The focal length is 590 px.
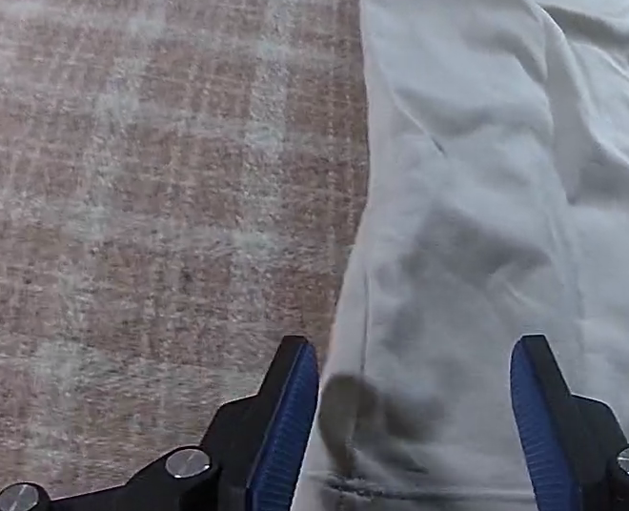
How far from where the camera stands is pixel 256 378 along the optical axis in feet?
0.48

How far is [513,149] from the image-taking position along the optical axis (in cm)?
19.5

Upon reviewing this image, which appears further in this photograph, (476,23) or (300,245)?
(476,23)

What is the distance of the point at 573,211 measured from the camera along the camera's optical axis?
7.69 inches

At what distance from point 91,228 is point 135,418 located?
53 mm

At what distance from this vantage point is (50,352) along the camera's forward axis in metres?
0.14

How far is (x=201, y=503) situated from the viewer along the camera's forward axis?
0.08 meters

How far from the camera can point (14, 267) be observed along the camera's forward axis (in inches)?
5.64

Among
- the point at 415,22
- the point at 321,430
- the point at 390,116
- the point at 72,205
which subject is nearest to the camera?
the point at 321,430

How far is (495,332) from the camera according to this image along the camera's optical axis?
157 mm

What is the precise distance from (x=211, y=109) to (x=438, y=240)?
0.08m

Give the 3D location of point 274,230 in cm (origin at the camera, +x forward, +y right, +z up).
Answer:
(16.8, -1.1, 0.7)

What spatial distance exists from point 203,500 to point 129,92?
0.14m

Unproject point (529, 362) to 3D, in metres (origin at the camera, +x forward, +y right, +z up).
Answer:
(0.104, 0.040, -0.021)

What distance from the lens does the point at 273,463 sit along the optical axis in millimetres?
86

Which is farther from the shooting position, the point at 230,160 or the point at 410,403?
the point at 230,160

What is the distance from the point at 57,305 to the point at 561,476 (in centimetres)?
12.2

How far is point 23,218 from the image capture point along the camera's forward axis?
0.492ft

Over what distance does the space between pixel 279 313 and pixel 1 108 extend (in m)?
0.11

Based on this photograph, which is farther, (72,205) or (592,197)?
(592,197)

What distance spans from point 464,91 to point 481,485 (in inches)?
5.47

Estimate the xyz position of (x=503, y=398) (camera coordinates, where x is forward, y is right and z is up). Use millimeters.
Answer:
(149, 50, -40)

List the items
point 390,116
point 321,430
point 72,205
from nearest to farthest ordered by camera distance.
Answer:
point 321,430 → point 72,205 → point 390,116
